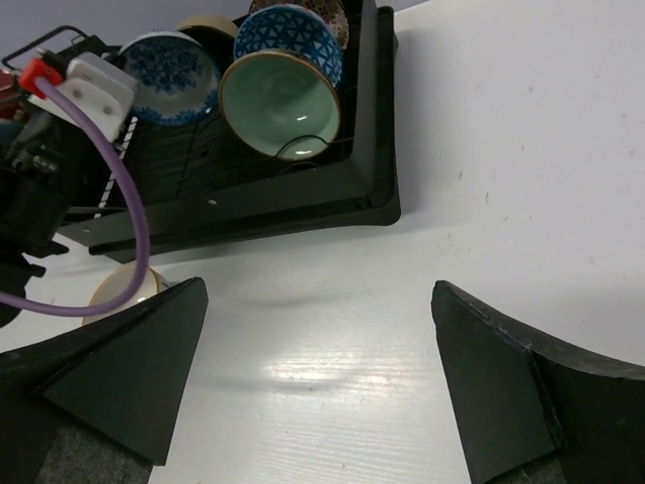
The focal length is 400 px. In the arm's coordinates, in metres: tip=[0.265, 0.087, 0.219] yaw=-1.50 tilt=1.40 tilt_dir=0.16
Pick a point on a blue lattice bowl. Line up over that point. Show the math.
Blue lattice bowl: at (285, 27)
Spot straight below the gripper: (438, 380)
Offset right in the image ≈ -0.081 m
Offset up in the image ≈ 0.315 m
Image right, in the arm's axes = (cos(yaw), sin(yaw)) = (cos(-1.50), sin(-1.50)) = (0.071, -0.997)
Image up, in the arm's axes = (-sin(yaw), cos(yaw)) = (0.997, 0.071)
Move = offset right · image right + offset up · image up = -0.081 · (0.071, -0.997) + 0.315 · (0.997, 0.071) = (0.308, 0.103) m
Goal = tip + move = (0.265, 0.087) + (0.308, 0.103) = (0.573, 0.190) m
Distance to move = √(0.308² + 0.103²) = 0.325 m
Lined up to begin with (within 0.02 m)? 0.325 ≥ 0.02, so no
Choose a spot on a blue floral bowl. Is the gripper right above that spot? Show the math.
Blue floral bowl: at (177, 76)
Spot straight below the gripper: (438, 380)
Offset right in the image ≈ -0.240 m
Offset up in the image ≈ 0.343 m
Image right, in the arm's axes = (cos(yaw), sin(yaw)) = (cos(-1.50), sin(-1.50)) = (0.071, -0.997)
Image up, in the arm's axes = (-sin(yaw), cos(yaw)) = (0.997, 0.071)
Move = offset right · image right + offset up · image up = -0.240 · (0.071, -0.997) + 0.343 · (0.997, 0.071) = (0.325, 0.264) m
Goal = tip + move = (0.265, 0.087) + (0.325, 0.264) = (0.590, 0.351) m
Distance to move = √(0.325² + 0.264²) = 0.419 m
Lined up (within 0.02 m)? 0.419 ≥ 0.02, so no
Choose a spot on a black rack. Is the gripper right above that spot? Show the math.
Black rack: at (236, 204)
Spot straight below the gripper: (438, 380)
Offset right in the image ≈ -0.163 m
Offset up in the image ≈ 0.166 m
Image right, in the arm's axes = (cos(yaw), sin(yaw)) = (cos(-1.50), sin(-1.50)) = (0.071, -0.997)
Image up, in the arm's axes = (-sin(yaw), cos(yaw)) = (0.997, 0.071)
Move = offset right · image right + offset up · image up = -0.163 · (0.071, -0.997) + 0.166 · (0.997, 0.071) = (0.154, 0.174) m
Goal = tip + move = (0.265, 0.087) + (0.154, 0.174) = (0.419, 0.261) m
Distance to move = √(0.154² + 0.174²) = 0.232 m
Lined up (within 0.02 m)? 0.232 ≥ 0.02, so no
